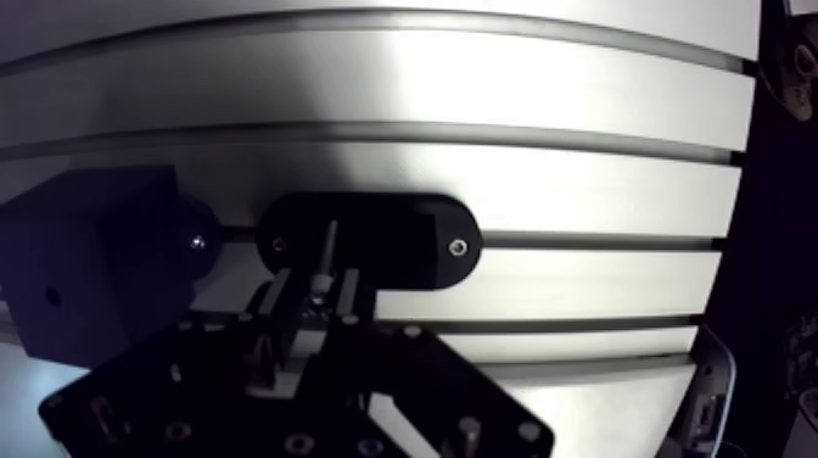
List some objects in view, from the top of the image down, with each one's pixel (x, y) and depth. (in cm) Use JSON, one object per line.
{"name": "black oval mounting plate", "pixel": [398, 241], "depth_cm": 19.8}
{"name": "dark blue box", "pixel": [91, 261], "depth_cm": 15.0}

